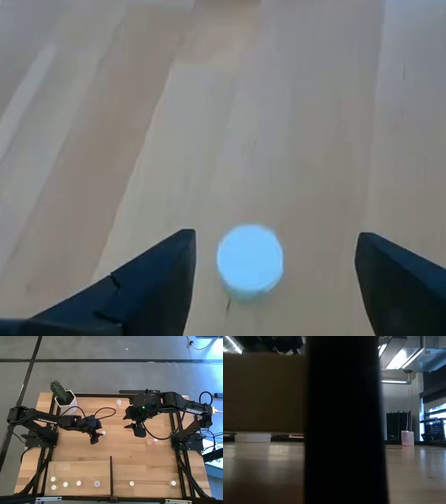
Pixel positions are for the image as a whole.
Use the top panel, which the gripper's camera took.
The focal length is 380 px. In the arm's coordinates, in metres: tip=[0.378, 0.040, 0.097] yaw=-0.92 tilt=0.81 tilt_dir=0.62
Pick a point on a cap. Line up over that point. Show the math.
Cap: at (249, 261)
Spot straight below the gripper: (266, 281)
Offset right in the image: about -0.007 m
Offset up in the image: about 0.008 m
Image right, in the arm's axes = (cos(yaw), sin(yaw)) = (cos(-0.92), sin(-0.92)) = (0.606, -0.796)
Image up, in the arm's axes = (-sin(yaw), cos(yaw)) = (0.796, 0.606)
Move = offset right * image right + offset up * image up = -0.007 * (0.606, -0.796) + 0.008 * (0.796, 0.606) = (0.002, 0.010) m
Target = tip + move = (0.378, 0.040) + (0.002, 0.010) = (0.380, 0.050) m
Distance to move = sqrt(0.002^2 + 0.010^2) = 0.010 m
Lined up before the move (within 0.02 m)? 0.010 < 0.02, so yes
